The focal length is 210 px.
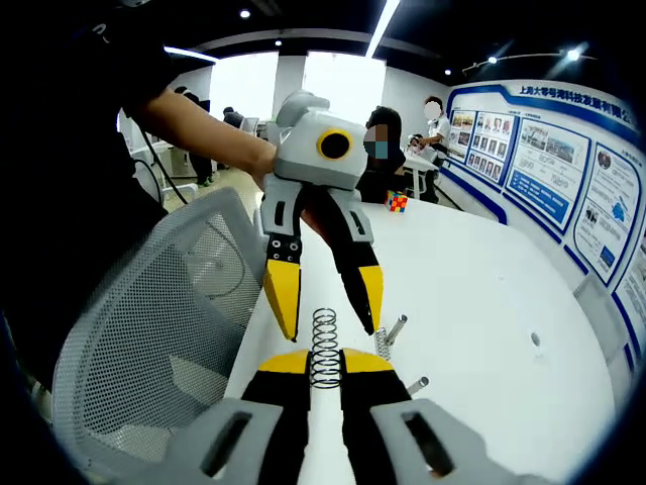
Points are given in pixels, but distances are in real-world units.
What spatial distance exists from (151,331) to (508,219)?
310.6 cm

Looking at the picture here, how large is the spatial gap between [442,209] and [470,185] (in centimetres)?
289.1

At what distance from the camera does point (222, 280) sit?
0.998 feet

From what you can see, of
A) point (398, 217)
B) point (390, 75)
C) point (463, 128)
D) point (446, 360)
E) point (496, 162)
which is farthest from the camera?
point (390, 75)

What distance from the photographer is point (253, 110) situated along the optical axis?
379.0 cm

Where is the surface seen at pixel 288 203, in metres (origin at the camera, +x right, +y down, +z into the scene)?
(-0.030, -0.036, 0.161)

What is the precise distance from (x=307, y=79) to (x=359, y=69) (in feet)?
3.685

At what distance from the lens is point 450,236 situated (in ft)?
1.946

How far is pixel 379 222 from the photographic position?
1.945 ft

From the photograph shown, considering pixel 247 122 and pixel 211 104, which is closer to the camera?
pixel 247 122

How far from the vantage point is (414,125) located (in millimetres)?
3757

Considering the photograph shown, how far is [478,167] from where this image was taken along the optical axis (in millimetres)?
2548

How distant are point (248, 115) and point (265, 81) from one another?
894 millimetres

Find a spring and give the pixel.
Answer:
(323,335)

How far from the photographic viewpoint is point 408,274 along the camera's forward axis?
1.369ft

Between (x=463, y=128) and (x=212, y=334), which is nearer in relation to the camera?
(x=212, y=334)

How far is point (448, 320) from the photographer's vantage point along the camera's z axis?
321mm

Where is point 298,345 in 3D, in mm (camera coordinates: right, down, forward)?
(-38, 127, 265)
